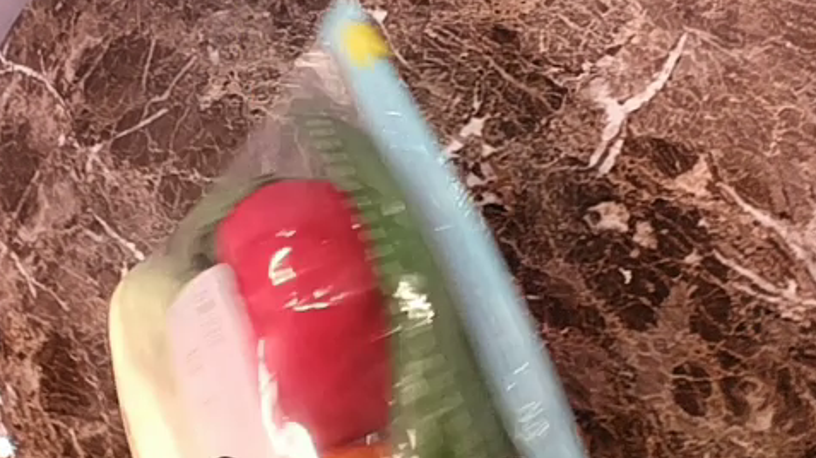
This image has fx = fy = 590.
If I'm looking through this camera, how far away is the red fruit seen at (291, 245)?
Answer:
0.151 m
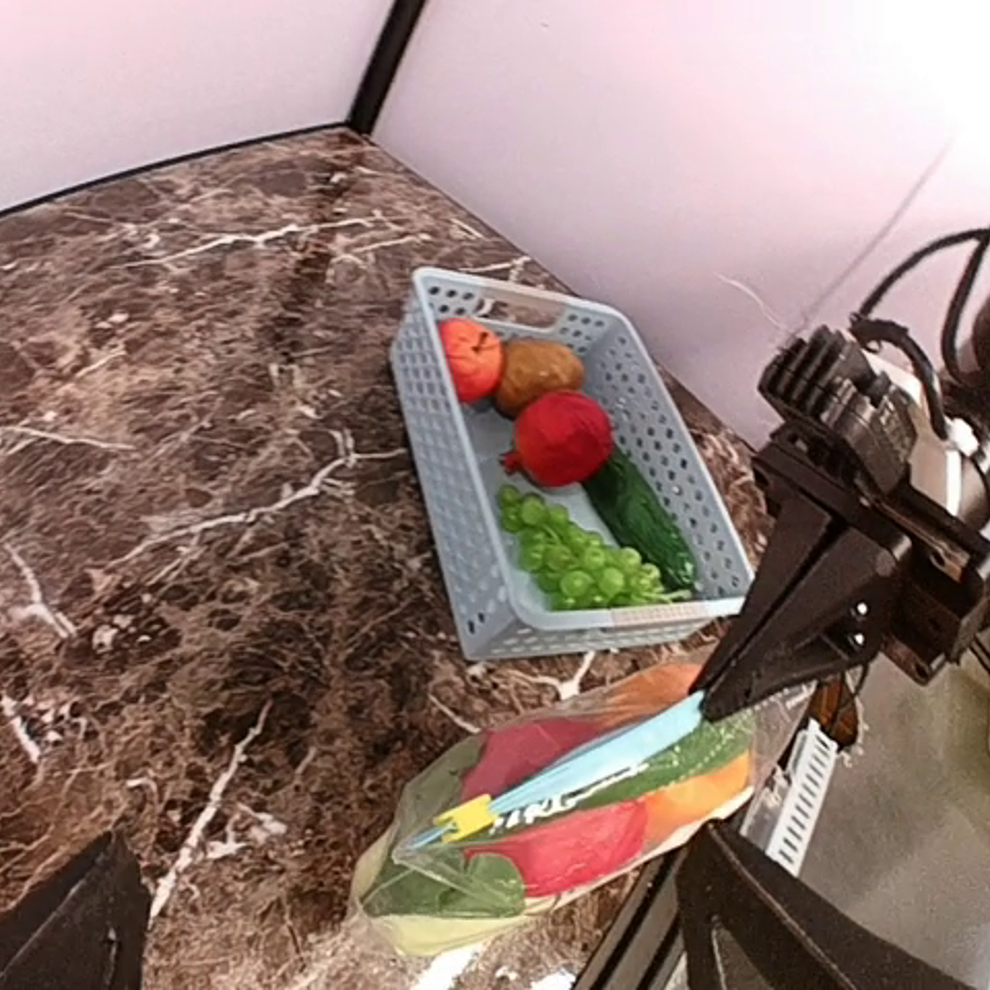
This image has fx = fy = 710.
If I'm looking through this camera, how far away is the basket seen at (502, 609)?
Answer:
0.387 m
